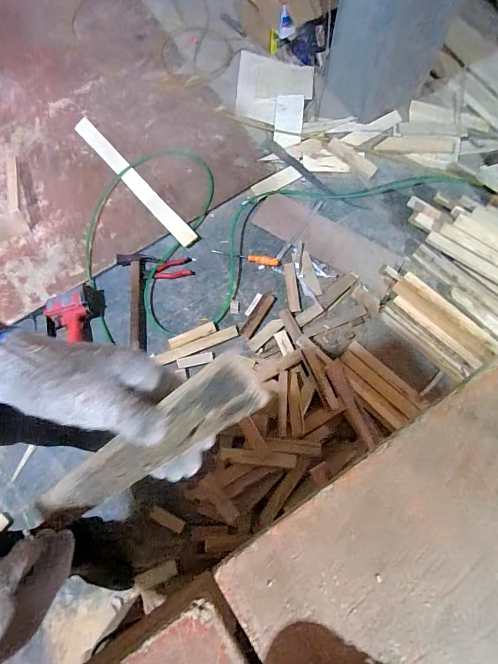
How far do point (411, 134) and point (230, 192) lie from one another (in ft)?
2.27

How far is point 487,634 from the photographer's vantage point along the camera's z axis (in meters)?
0.24

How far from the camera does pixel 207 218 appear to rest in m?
1.25

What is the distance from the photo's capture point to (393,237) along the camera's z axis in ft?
3.90

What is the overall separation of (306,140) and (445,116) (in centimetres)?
51.4

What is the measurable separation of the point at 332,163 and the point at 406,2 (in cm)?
45.5

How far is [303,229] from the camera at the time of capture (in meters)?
1.21

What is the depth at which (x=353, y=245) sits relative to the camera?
1182mm

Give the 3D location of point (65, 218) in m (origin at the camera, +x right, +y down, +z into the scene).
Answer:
(-0.667, -0.414, 1.264)

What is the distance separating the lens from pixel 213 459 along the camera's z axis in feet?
3.17

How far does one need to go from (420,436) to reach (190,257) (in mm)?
1053

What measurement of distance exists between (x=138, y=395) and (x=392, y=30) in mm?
1399

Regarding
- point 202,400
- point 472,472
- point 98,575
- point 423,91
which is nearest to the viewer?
point 202,400

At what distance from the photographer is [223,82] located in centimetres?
136.6

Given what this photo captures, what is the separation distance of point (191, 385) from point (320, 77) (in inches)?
59.07

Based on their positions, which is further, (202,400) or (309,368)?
(309,368)

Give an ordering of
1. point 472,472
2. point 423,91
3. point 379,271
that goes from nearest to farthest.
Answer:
point 472,472 < point 379,271 < point 423,91

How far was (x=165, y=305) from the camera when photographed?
116.8 cm

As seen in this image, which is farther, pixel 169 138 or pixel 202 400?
pixel 169 138

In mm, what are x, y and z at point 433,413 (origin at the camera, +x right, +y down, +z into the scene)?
(149, 66, 281)

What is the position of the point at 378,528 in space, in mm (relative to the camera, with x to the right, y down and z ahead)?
(97, 148, 261)

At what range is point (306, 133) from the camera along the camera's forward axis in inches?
50.89

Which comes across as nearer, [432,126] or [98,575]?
[98,575]
